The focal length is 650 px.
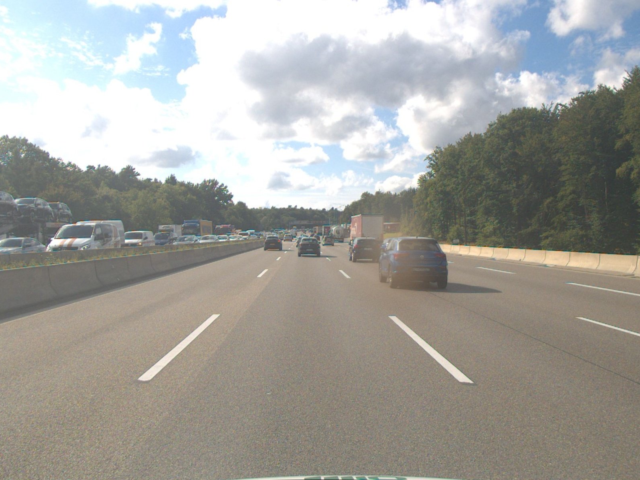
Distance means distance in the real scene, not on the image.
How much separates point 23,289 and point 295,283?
9.51 metres

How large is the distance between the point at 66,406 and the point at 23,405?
421 mm

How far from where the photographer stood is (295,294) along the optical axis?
57.2ft

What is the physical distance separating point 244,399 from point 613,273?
83.7 feet

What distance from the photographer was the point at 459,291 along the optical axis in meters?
18.7

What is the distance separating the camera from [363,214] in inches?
2805

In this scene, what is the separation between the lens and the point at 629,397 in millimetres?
6336

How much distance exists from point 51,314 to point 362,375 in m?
8.03

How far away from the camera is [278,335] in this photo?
10117mm

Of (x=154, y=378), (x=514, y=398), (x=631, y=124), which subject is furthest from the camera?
(x=631, y=124)

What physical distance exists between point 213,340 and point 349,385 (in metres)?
3.48

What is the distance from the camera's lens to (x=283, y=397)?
6.25m

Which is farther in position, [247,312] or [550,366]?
[247,312]

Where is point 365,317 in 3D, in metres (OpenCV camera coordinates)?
(0.86, 1.43, 12.41)

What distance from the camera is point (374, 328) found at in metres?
11.0

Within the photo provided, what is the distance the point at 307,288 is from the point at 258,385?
12.8 metres

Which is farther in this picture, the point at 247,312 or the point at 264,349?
the point at 247,312

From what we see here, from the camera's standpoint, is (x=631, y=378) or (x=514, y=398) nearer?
(x=514, y=398)

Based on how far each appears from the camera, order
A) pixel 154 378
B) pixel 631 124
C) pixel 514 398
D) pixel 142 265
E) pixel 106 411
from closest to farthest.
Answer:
pixel 106 411, pixel 514 398, pixel 154 378, pixel 142 265, pixel 631 124

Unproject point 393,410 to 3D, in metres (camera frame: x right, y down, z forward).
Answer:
(0.66, 1.47, 5.84)

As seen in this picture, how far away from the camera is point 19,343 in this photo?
9130 mm

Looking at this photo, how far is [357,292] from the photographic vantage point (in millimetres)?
18259

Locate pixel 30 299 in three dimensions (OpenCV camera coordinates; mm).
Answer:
(-6342, 1231, 14159)
